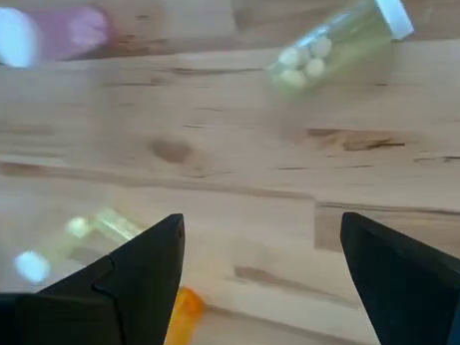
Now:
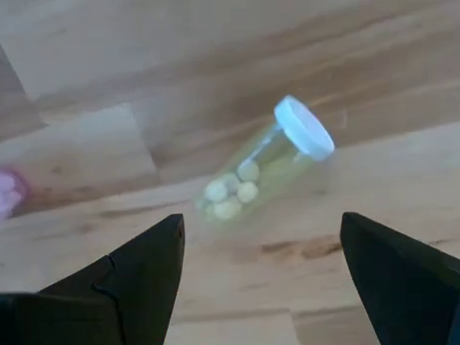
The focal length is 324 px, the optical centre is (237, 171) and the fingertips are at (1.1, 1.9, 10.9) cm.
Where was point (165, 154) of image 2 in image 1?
[249, 18]
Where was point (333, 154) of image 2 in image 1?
[405, 47]
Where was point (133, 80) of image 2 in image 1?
out of view
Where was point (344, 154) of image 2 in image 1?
[416, 49]
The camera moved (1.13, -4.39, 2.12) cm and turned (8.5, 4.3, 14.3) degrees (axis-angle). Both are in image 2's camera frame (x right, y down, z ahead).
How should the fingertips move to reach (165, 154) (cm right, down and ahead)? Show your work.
Same point in image 1: (249, 18)
Lens distortion: small
Without the rotation = (249, 18) rotated by (-8.5, -4.3, -14.3) degrees = (194, 77)
Disparity in y = 77 - 154 = -77 px
Pixels from centre = 77 - 171 = -94 px
Depth = (focal length * move down - pixels from centre * move ahead) / disparity = (324 * (-4.39) - (-94) * 2.12) / (-77) = (-1422.36 - (-199.28)) / (-77) = -1223.08 / (-77) = 15.9 cm
Right of the camera = (x - centre x) * depth / focal length = (165 - 237) * 15.9 / 324 = -3.5 cm
Down from the camera = (y - centre y) * depth / focal length = (154 - 171) * 15.9 / 324 = -0.8 cm
Offset = (right, down, depth) - fingertips = (-3.5, -0.8, 15.9) - (1.1, 1.9, 10.9) = (-4.6, -2.7, 5.0) cm
Would the fingertips close on that exact spot? no
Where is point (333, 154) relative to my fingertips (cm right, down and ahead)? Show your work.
Same point in image 1: (405, 47)
Lens distortion: small
Without the rotation = (405, 47) rotated by (-8.5, -4.3, -14.3) degrees = (341, 71)
Disparity in y = 71 - 154 = -83 px
Pixels from centre = 71 - 171 = -100 px
Depth = (focal length * move down - pixels from centre * move ahead) / disparity = (324 * (-4.39) - (-100) * 2.12) / (-83) = (-1422.36 - (-212)) / (-83) = -1210.36 / (-83) = 14.6 cm
Right of the camera = (x - centre x) * depth / focal length = (333 - 237) * 14.6 / 324 = 4.3 cm
Down from the camera = (y - centre y) * depth / focal length = (154 - 171) * 14.6 / 324 = -0.8 cm
Offset = (right, down, depth) - fingertips = (4.3, -0.8, 14.6) - (1.1, 1.9, 10.9) = (3.2, -2.7, 3.7) cm
Would the fingertips close on that exact spot? no
